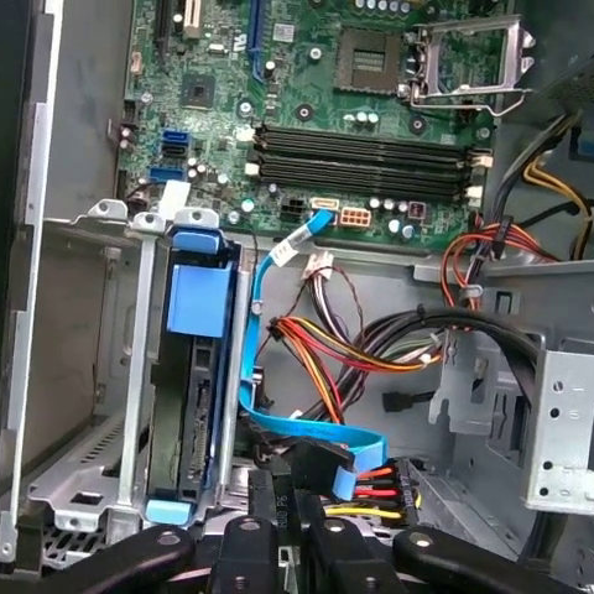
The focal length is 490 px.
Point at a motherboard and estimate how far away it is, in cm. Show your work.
Position in the image: (269, 104)
Edge pixels: (123, 102), (494, 128)
Size in the image = √((494 - 123)² + (128 - 102)²) = 372 px
True size ≈ 24.5 cm
Depth = focal length × true size / size in the image = 490 × 24.5 / 372 = 32.3 cm
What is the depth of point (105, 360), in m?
0.345
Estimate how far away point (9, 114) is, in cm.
17.2
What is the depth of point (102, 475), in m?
0.232
